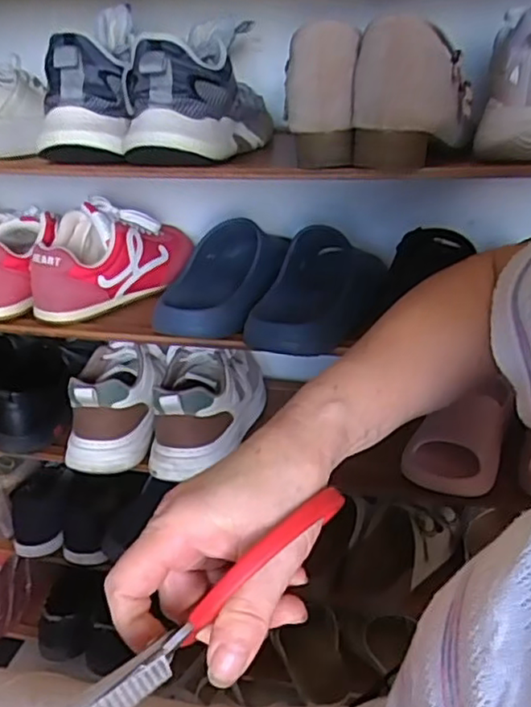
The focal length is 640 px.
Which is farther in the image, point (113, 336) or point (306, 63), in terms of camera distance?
point (113, 336)

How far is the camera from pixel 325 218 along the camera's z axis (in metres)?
0.807

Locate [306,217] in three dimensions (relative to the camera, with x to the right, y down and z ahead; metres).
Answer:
(0.053, -0.173, 0.814)

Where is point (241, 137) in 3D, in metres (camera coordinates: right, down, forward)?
(-0.023, -0.215, 0.638)

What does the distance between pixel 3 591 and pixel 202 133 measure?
72.7cm

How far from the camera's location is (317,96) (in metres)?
0.507

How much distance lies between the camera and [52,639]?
902 millimetres

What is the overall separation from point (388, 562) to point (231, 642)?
23.37 inches

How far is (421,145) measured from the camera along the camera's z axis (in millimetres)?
517

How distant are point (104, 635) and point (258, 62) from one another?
786 mm

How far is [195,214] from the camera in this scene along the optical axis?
86.2 cm

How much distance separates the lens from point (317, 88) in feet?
1.652

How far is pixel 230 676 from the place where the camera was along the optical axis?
255 millimetres

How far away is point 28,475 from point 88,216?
39.8 cm

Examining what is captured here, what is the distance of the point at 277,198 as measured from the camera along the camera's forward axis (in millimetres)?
781

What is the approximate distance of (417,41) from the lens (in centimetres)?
49.5

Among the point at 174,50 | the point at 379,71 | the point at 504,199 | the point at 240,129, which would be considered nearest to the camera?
the point at 379,71

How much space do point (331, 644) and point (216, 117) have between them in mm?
727

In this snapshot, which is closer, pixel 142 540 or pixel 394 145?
pixel 142 540

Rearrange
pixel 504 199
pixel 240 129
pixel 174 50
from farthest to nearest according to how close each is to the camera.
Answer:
pixel 504 199, pixel 240 129, pixel 174 50

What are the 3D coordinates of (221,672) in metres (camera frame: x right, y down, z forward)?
(-0.018, 0.129, 0.254)

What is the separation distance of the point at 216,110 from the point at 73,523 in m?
0.563

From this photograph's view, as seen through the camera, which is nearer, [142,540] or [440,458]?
[142,540]
